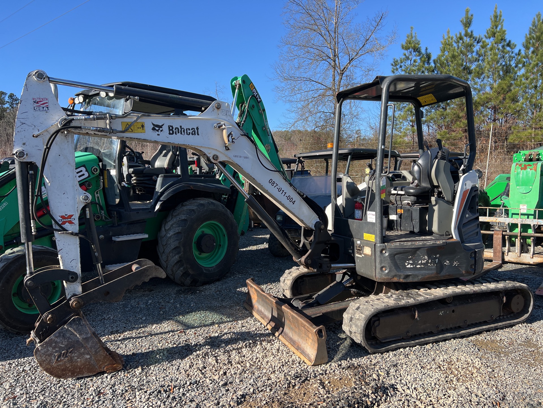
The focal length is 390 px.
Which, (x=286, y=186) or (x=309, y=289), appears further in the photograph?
(x=309, y=289)

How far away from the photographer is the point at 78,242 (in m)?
3.21

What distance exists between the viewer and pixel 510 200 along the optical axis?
23.9 feet

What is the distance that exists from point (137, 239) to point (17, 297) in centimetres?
157

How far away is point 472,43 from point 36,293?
1734 cm

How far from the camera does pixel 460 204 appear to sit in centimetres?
405

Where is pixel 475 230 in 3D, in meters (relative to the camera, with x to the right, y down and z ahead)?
(2.24, 0.29, 4.25)

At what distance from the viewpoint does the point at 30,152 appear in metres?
3.00

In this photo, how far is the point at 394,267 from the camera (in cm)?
379

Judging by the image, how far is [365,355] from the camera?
12.0 feet

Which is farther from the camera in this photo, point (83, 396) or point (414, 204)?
point (414, 204)

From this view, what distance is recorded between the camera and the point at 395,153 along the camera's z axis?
8062 millimetres

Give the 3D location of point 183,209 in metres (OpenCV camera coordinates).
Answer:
(-1.28, 0.08, 5.68)

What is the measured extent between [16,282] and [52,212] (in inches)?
64.4

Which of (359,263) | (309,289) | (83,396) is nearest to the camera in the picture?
(83,396)

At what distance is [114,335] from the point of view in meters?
4.16

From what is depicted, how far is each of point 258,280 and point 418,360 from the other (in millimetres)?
2949

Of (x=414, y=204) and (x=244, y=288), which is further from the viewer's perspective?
(x=244, y=288)

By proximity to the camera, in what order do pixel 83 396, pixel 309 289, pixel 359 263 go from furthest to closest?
1. pixel 309 289
2. pixel 359 263
3. pixel 83 396

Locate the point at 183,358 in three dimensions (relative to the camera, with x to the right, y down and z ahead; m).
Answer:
(-0.82, 1.45, 3.63)

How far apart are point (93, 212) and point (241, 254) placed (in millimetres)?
3348

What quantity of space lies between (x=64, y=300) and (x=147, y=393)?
1.06m

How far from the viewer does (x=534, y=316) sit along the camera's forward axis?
4.52 metres
